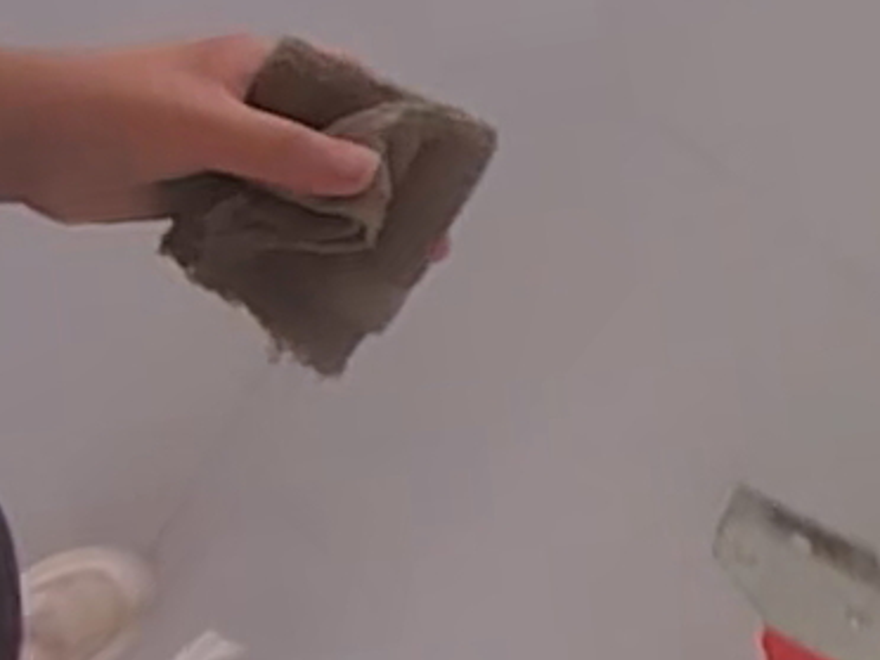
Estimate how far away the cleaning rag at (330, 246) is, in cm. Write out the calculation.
Endpoints: (459, 108), (277, 347)
Physical span ≈ 10.1 cm
Span in pixels = sqrt((459 - 277)^2 + (347 - 108)^2) = 300 px
Focal length ≈ 1570 px
Depth = focal length * physical span / span in pixels = 1570 * 10.1 / 300 = 52.9 cm
